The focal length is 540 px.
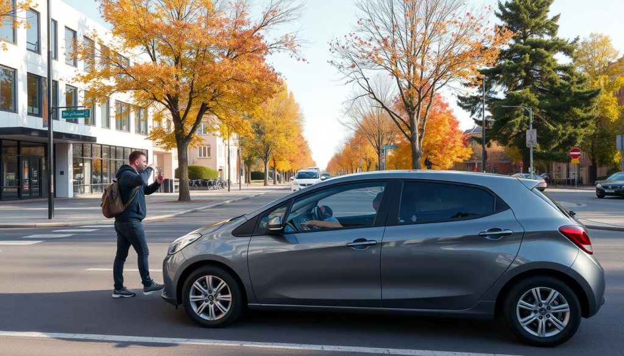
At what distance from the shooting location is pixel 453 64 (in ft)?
91.7

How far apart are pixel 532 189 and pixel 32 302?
5979 millimetres

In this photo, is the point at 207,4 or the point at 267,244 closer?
the point at 267,244

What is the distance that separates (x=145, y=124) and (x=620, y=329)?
145ft

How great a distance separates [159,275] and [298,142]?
2627 inches

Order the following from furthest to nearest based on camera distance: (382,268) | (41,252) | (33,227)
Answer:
(33,227), (41,252), (382,268)

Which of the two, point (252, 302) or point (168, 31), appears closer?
point (252, 302)

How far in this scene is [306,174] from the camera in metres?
37.1

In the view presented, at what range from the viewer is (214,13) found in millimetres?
27203

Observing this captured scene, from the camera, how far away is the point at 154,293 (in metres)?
7.16

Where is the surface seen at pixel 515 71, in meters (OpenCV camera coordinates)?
(18.25, -9.55, 48.34)

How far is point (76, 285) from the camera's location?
25.3 ft

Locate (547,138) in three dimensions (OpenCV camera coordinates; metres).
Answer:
(21.10, -3.55, 48.38)

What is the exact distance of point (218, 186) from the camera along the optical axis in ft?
172

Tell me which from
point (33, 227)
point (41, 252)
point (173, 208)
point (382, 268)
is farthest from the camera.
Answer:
point (173, 208)

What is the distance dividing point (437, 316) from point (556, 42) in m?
49.4

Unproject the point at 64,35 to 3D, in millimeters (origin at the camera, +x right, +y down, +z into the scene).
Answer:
(-14737, -8483, 32125)

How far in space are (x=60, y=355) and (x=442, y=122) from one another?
45.1 meters

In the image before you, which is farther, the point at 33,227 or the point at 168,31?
the point at 168,31

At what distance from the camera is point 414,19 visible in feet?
92.4

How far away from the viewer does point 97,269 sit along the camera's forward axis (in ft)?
29.7

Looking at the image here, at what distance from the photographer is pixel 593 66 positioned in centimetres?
6200

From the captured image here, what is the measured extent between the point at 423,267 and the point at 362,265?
567 mm
